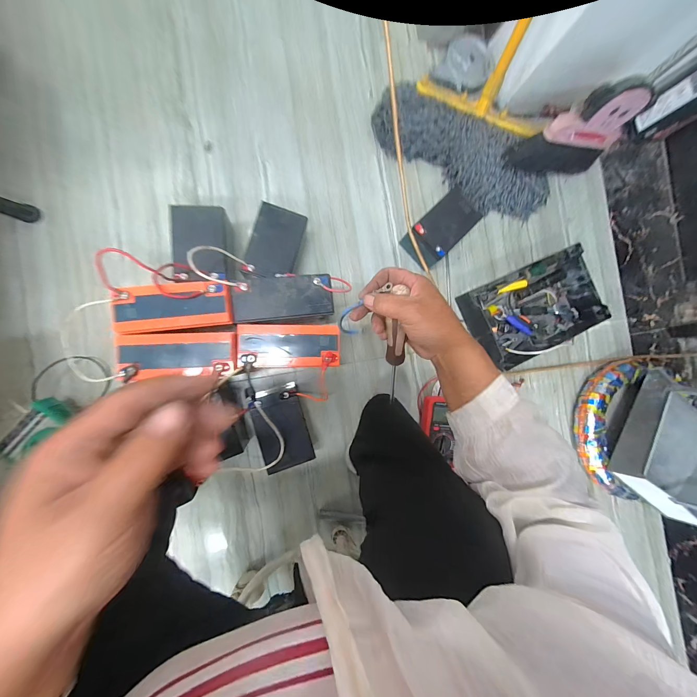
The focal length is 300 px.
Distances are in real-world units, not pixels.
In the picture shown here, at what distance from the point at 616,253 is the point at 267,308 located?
102.9 centimetres

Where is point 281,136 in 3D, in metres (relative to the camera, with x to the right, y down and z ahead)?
(-0.163, -0.521, 0.737)

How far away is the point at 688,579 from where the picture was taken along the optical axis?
87.0cm

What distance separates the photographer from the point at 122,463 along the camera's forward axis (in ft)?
0.48

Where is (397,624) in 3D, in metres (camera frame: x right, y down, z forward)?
(0.033, 0.190, 0.206)

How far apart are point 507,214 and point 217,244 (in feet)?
2.48

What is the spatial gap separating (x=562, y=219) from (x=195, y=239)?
38.60 inches

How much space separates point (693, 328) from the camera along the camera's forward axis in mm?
892

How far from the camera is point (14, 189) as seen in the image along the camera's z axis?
0.65 m

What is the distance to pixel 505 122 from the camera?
76.0 centimetres

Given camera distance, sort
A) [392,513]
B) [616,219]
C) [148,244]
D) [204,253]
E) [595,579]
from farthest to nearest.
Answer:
[616,219] → [148,244] → [204,253] → [392,513] → [595,579]

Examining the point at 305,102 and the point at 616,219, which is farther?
the point at 616,219

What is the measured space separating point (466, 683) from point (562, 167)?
43.37 inches

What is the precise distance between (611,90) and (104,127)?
43.33 inches

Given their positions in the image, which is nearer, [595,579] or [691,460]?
[595,579]

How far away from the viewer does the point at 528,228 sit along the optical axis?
33.41 inches

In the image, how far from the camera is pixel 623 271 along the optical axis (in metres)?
0.89

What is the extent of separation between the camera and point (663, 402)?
28.58 inches

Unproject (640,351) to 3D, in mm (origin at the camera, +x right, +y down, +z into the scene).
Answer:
(873, 10, 896)

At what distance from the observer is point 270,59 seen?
0.74m

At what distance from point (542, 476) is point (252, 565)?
0.68m

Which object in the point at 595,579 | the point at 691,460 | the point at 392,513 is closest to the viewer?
the point at 595,579

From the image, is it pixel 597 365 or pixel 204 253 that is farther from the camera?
pixel 597 365
